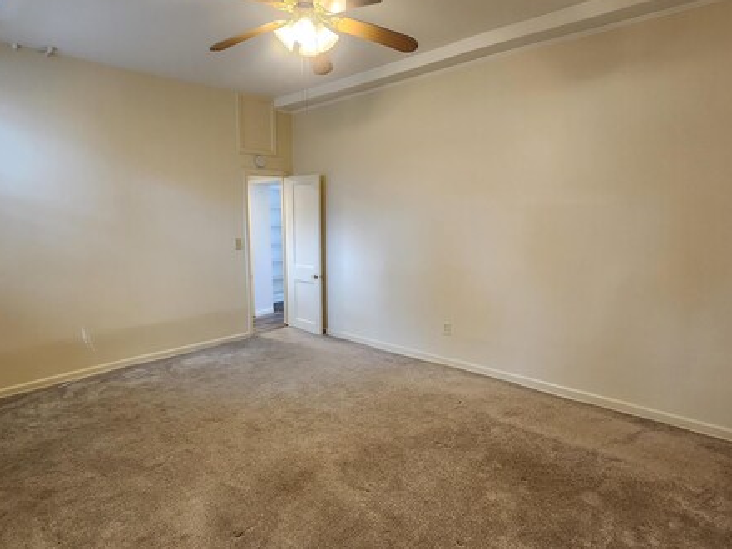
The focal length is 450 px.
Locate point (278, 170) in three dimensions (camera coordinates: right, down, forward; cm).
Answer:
(-112, -132, 566)

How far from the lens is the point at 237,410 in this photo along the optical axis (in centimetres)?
345

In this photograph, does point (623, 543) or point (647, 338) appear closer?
point (623, 543)

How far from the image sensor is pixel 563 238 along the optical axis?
357 centimetres

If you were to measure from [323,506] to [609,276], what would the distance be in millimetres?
2594

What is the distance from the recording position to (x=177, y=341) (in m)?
4.85

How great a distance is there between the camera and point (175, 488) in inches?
97.0

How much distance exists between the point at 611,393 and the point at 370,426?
188 cm

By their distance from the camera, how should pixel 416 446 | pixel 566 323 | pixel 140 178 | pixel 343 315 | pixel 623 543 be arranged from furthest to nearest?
pixel 343 315 > pixel 140 178 > pixel 566 323 > pixel 416 446 > pixel 623 543

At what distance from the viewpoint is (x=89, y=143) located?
405 cm

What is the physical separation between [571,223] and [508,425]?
64.1 inches

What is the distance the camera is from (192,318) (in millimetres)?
4944

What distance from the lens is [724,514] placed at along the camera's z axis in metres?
2.24

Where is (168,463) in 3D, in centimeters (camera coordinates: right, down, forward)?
(-121, 115, 271)

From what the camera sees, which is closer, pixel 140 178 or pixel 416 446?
pixel 416 446

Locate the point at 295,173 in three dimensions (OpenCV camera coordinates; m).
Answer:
(-0.93, -1.31, 5.79)

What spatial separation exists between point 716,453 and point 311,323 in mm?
4145

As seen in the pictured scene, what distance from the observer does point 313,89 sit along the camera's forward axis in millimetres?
4970

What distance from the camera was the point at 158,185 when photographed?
4.54 meters

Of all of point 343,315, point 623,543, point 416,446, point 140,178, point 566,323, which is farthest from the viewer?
point 343,315

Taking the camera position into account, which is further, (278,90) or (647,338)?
(278,90)

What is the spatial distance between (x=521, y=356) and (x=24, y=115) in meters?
4.67

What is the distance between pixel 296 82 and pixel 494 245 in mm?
2720
